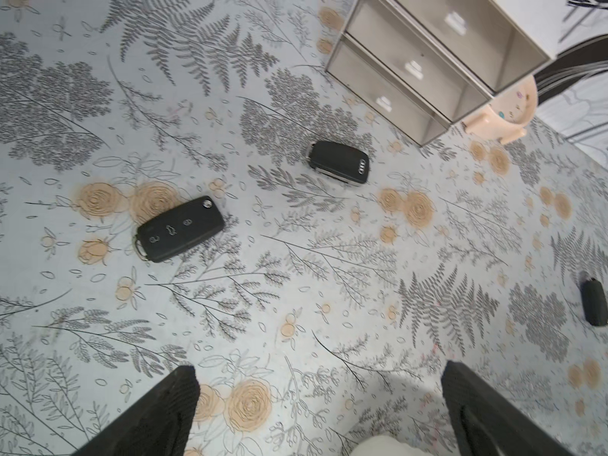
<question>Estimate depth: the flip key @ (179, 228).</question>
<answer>About 216 millimetres from the camera.</answer>
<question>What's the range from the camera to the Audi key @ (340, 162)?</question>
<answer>The Audi key @ (340, 162) sits about 267 millimetres away.</answer>
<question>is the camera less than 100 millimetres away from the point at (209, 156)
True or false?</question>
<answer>False.</answer>
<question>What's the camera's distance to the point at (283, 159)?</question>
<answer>About 270 millimetres from the camera.</answer>
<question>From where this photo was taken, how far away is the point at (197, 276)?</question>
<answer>I'd estimate 230 millimetres.</answer>
